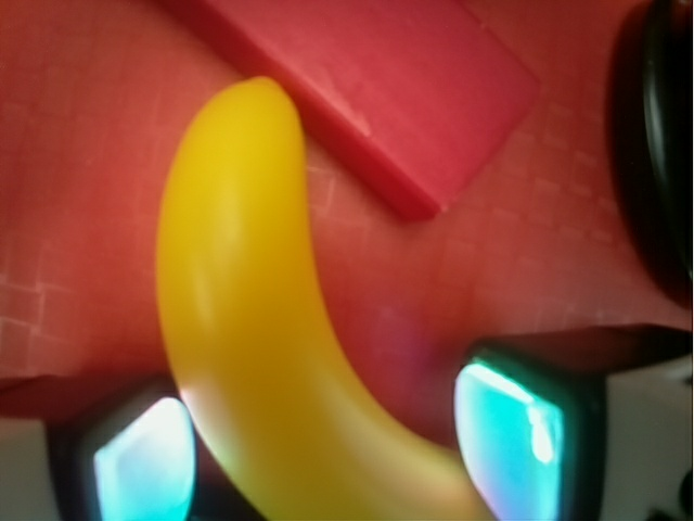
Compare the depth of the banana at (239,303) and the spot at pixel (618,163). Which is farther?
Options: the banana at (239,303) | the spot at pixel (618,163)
the spot at pixel (618,163)
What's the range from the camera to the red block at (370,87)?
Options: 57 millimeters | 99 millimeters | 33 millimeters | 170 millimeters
57 millimeters
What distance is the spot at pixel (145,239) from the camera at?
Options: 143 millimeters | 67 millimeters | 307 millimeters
67 millimeters
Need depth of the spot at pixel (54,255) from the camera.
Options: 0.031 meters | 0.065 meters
0.065 meters
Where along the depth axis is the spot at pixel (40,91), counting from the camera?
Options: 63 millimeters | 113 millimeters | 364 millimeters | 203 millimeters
63 millimeters
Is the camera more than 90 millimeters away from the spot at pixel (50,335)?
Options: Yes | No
No
